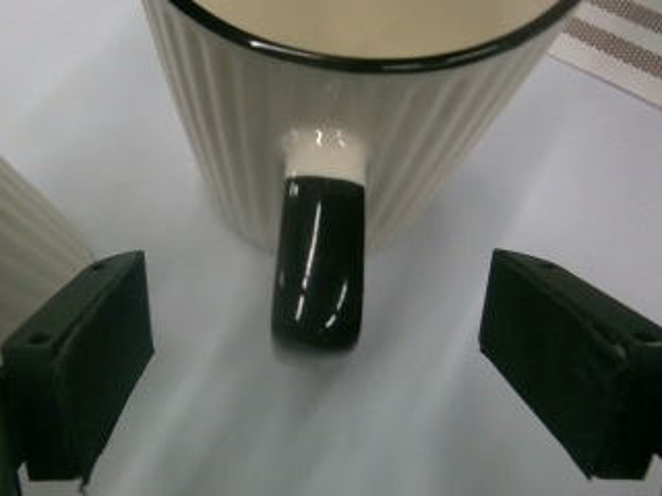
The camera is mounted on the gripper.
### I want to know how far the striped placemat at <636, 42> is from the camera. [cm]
18.7 cm.

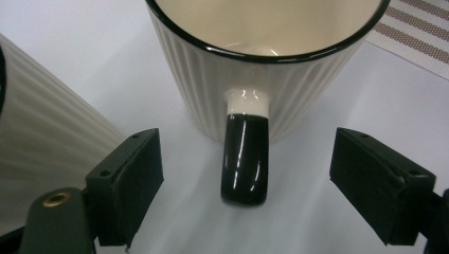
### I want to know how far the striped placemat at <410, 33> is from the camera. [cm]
18.8 cm.

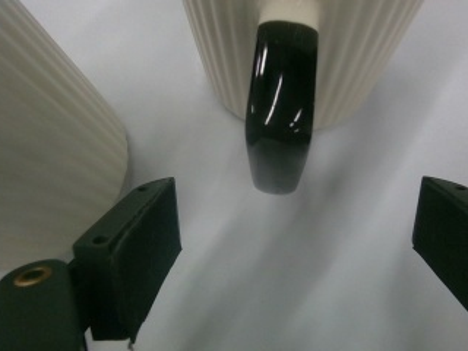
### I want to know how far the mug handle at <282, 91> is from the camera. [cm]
6.7 cm.

